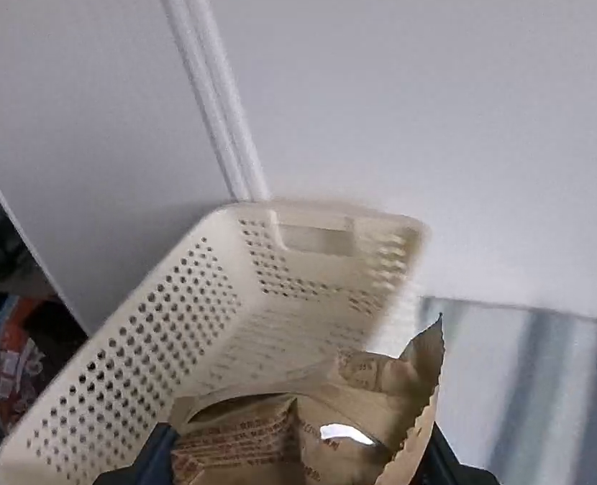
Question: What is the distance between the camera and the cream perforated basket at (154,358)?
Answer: Approximately 276 mm.

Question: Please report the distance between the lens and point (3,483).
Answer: Approximately 174 mm.

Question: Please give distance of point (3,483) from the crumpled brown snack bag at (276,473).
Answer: Approximately 192 mm.

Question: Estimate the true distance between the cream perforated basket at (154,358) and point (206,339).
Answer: Approximately 50 mm.

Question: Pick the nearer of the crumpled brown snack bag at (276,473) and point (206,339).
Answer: The crumpled brown snack bag at (276,473).

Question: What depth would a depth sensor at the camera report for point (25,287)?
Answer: Approximately 766 mm.

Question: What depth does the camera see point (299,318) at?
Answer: Approximately 367 mm.

